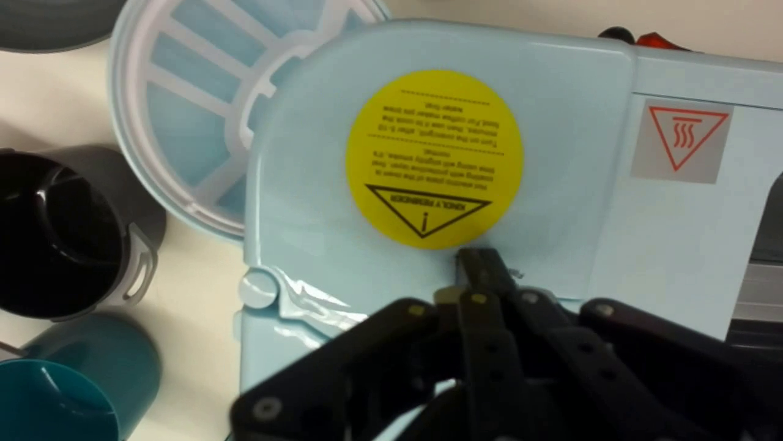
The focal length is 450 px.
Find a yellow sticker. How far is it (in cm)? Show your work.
Position in the image: (433, 158)
Edges: (434, 70), (434, 248)
Size in the image = 248 - 70 = 178 px
Real size ≈ 6.5 cm
Depth = focal length × real size / size in the image = 450 × 6.5 / 178 = 16.4 cm
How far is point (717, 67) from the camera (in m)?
0.167
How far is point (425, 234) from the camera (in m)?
0.170
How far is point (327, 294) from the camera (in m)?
0.175
